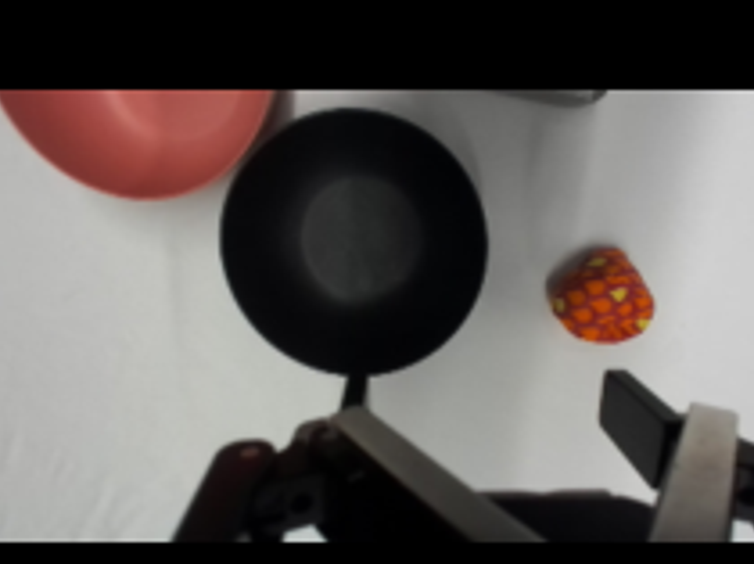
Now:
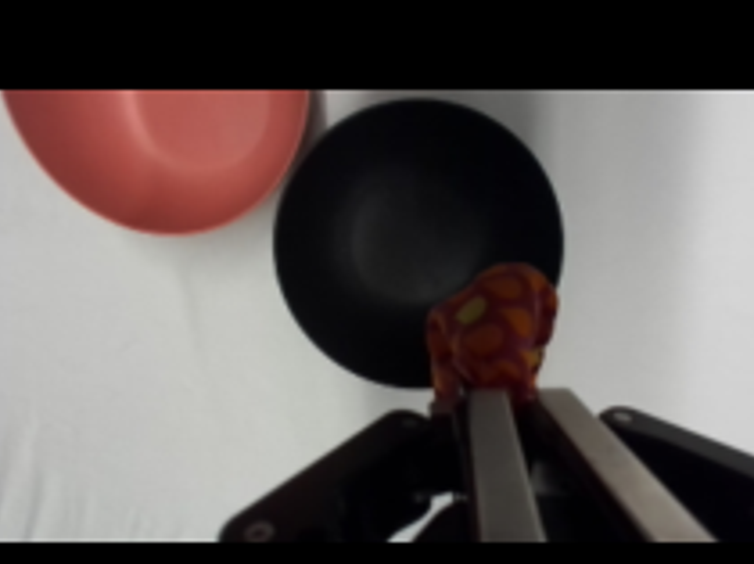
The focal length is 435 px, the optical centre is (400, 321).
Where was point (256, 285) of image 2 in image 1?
[206, 257]
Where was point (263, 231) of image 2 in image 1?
[219, 207]
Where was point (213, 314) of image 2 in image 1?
[161, 278]
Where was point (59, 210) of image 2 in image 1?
[19, 155]
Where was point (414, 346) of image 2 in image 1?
[346, 335]
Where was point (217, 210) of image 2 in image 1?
[172, 181]
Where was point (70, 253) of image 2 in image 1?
[25, 199]
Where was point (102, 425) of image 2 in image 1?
[39, 370]
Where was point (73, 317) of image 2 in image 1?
[22, 262]
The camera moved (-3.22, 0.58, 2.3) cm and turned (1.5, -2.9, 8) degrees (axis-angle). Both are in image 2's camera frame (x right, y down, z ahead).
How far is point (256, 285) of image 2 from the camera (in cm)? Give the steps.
Same point in image 1: (206, 257)
Lens distortion: small
Without the rotation = (206, 257) rotated by (-1.5, 2.9, -8) degrees = (226, 295)
Shift in x = 226 - 256 = -30 px
Pixels from centre = 226 - 400 = -174 px
Depth = (focal length * move right - pixels from centre * move ahead) / shift = (435 * (-3.22) - (-174) * 2.3) / (-30) = (-1400.7 - (-400.2)) / (-30) = -1000.5 / (-30) = 33.4 cm
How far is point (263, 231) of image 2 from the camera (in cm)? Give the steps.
Same point in image 1: (219, 207)
Lens distortion: small
Without the rotation = (219, 207) rotated by (-1.5, 2.9, -8) degrees = (232, 245)
Shift in x = 232 - 263 = -31 px
Pixels from centre = 232 - 400 = -168 px
Depth = (focal length * move right - pixels from centre * move ahead) / shift = (435 * (-3.22) - (-168) * 2.3) / (-31) = (-1400.7 - (-386.4)) / (-31) = -1014.3 / (-31) = 32.7 cm
